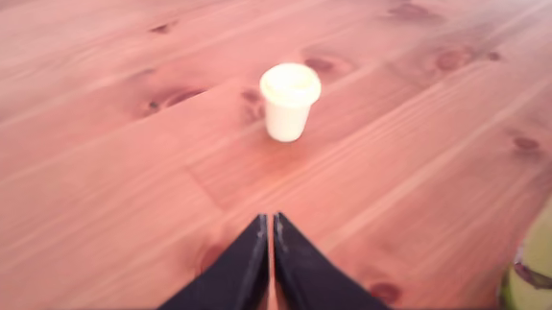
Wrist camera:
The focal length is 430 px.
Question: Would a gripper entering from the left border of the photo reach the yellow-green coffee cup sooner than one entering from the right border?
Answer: no

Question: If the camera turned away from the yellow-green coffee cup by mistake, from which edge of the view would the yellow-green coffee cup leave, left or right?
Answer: right

